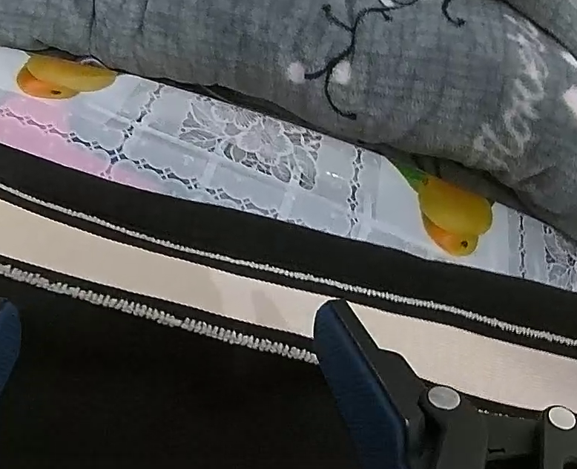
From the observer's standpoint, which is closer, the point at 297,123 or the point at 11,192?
the point at 11,192

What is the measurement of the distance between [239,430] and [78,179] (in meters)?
0.123

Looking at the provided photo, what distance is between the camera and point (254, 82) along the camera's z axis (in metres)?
0.272

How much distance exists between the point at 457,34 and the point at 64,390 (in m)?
0.262

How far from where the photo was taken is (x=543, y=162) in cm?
24.4

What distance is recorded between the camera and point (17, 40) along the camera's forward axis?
240 millimetres

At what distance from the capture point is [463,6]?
0.819 ft

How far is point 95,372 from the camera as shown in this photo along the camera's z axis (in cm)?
12.9

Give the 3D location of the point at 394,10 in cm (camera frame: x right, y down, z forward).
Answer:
(7.2, -13.2, 25.1)

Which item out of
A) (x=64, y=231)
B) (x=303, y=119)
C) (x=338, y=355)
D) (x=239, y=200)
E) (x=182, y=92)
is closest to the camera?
(x=338, y=355)

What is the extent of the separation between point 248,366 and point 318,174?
0.129m

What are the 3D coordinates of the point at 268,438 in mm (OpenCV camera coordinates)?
(-3, 65, 136)

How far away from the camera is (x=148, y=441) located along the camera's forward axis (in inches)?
4.82

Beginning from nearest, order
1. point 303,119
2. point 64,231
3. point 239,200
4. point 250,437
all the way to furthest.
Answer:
point 250,437
point 64,231
point 239,200
point 303,119

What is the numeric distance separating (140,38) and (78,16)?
0.047 meters

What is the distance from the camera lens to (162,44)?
267 millimetres

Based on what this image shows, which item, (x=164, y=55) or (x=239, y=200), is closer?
(x=239, y=200)

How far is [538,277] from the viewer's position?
0.258 meters

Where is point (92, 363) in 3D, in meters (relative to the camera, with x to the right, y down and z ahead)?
(-0.059, 0.042, 0.130)

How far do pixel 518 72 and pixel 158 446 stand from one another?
25.2cm

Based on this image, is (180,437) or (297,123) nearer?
(180,437)

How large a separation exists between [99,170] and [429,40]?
7.79 inches

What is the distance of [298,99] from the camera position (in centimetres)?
27.2
